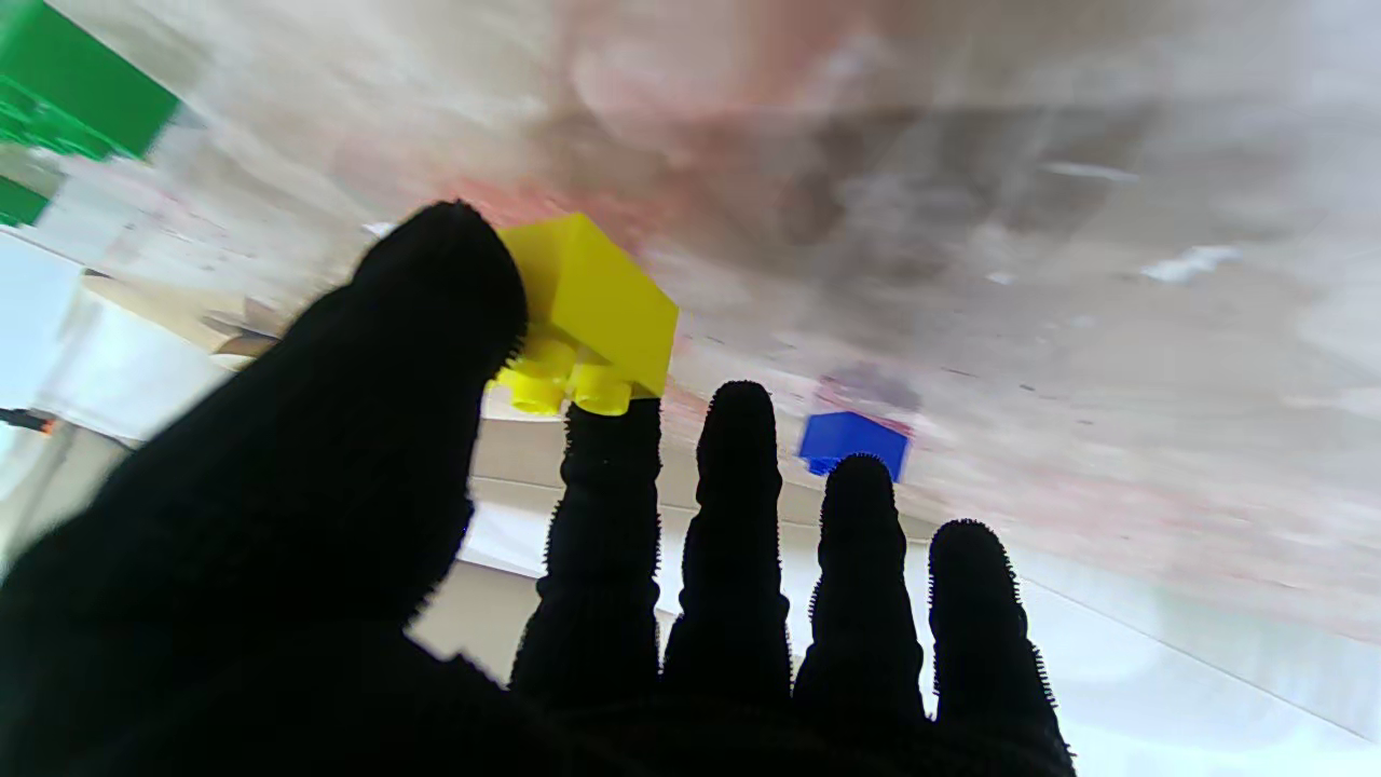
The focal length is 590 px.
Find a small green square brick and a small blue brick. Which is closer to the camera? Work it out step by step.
Small green square brick: pixel (83, 106), depth ≈ 13.3 cm
Small blue brick: pixel (842, 435), depth ≈ 23.0 cm
Depths: 13.3 < 23.0
Closer: small green square brick
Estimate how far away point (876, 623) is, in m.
0.129
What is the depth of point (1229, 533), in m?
0.224
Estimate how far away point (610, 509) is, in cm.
12.7
